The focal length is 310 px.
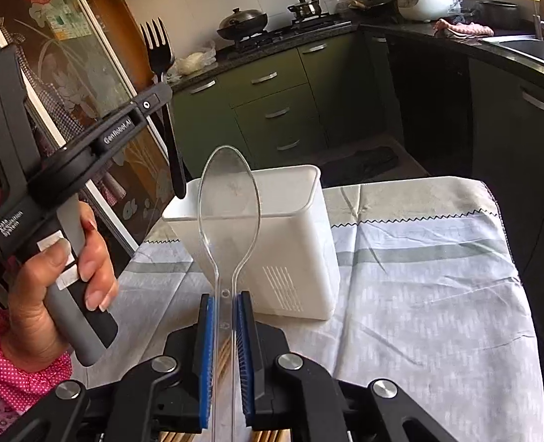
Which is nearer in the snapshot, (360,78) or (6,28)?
(6,28)

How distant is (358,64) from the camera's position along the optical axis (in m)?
1.534

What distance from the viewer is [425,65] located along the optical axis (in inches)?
38.77

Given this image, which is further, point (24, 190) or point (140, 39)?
point (140, 39)

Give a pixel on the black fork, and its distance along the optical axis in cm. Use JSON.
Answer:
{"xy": [160, 57], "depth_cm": 22.5}

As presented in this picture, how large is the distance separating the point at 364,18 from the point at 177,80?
3.803 feet

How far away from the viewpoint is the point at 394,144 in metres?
1.762

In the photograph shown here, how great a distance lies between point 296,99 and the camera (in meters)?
1.645

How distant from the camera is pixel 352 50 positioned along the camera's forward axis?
4.854 ft

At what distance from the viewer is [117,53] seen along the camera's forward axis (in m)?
1.333

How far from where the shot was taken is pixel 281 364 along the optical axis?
0.254 feet

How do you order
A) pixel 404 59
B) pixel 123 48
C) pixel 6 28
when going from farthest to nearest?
pixel 123 48 > pixel 404 59 > pixel 6 28

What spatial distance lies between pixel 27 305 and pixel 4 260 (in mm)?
46

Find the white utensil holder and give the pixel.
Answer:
[263, 241]

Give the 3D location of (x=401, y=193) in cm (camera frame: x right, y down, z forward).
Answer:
(19.4, -4.1, 42.7)

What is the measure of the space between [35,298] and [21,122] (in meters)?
0.104

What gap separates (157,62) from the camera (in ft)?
0.740

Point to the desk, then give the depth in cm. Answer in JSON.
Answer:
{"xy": [422, 281], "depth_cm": 31.1}

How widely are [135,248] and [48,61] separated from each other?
2.543ft

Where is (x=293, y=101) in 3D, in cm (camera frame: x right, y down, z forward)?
(13.6, -67.0, 165.0)
